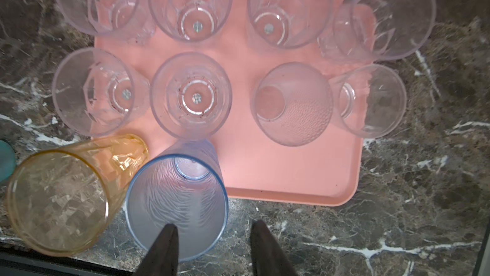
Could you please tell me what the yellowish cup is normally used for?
It is normally used for holding a drink.
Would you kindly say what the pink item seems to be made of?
It seems to be made of plastic.
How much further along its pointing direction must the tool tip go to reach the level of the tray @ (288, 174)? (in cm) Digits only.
17.5
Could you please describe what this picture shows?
The picture shows a view from above of several clear cups on and around a pink tray, with a yellowish cup and a blue cup beside them, on a dark marble-patterned surface, and dark gripper tips at the bottom edge.
